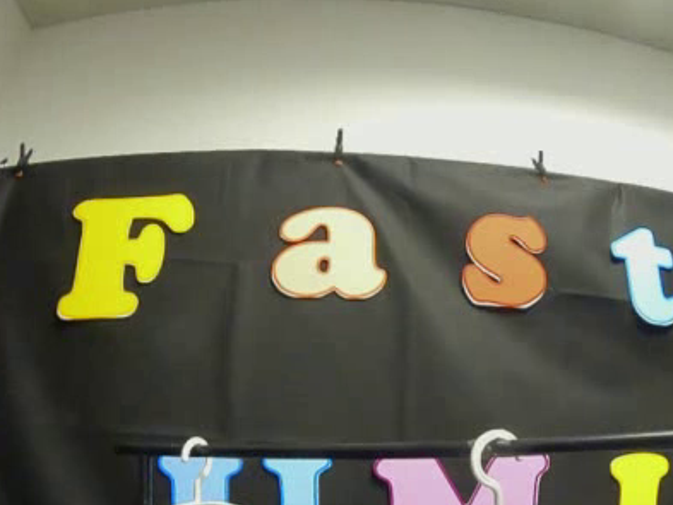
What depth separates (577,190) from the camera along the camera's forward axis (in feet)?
3.899

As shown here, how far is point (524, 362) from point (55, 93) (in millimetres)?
1713

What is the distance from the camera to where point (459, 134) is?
1.601 meters

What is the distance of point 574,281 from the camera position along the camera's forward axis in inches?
41.73

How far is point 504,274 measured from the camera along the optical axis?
107.0 centimetres

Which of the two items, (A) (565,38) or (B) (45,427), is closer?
(B) (45,427)

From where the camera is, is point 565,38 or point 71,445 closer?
point 71,445

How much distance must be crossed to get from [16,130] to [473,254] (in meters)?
1.493

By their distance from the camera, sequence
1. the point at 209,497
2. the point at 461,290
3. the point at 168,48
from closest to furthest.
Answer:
the point at 209,497 → the point at 461,290 → the point at 168,48

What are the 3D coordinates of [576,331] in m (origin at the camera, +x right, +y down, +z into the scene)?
(0.476, 0.160, 1.006)

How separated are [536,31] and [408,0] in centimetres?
50.5

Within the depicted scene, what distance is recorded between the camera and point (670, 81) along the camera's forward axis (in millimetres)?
1806

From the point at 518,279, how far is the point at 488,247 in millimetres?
97

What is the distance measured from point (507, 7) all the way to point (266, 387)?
193.8 cm

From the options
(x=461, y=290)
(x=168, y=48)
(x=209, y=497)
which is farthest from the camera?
(x=168, y=48)

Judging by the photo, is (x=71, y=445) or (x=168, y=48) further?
(x=168, y=48)

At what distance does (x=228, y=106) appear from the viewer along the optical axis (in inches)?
63.35

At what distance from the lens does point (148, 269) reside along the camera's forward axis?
1.032 meters

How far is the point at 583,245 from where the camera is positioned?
1.106 metres

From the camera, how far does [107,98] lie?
5.315 ft

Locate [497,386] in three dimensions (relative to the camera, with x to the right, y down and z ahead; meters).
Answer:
(0.301, 0.274, 0.956)

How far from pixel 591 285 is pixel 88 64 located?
5.757 feet

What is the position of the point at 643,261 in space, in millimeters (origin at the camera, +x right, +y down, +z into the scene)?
(660, -13, 1065)
